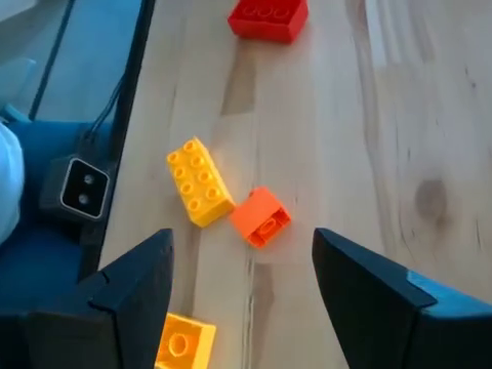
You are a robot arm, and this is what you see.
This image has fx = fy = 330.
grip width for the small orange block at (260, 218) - 3.2 centimetres
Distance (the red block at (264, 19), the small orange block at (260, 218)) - 18.4 centimetres
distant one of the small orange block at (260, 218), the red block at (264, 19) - the red block
